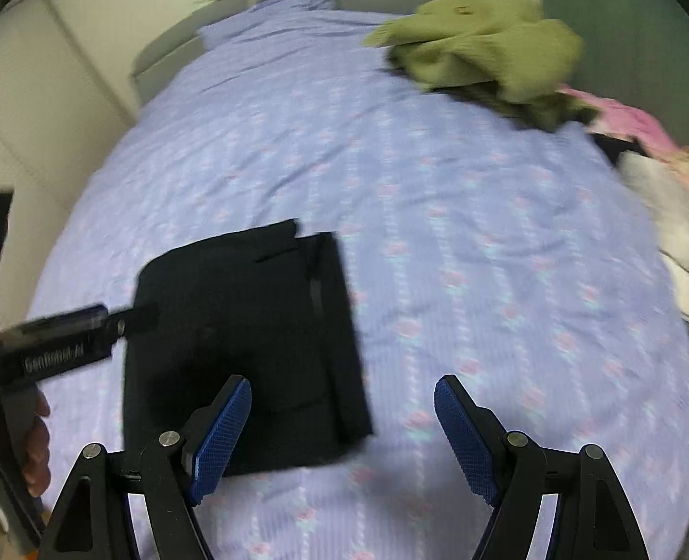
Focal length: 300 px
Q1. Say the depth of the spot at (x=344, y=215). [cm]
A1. 34.1 cm

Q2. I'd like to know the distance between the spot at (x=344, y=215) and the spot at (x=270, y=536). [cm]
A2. 34.9 cm

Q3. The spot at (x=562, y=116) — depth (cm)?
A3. 33.7 cm

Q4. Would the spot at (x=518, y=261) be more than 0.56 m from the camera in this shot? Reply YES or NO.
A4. NO

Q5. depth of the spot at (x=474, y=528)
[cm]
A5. 15.8 cm

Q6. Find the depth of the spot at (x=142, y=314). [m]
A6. 0.162 m

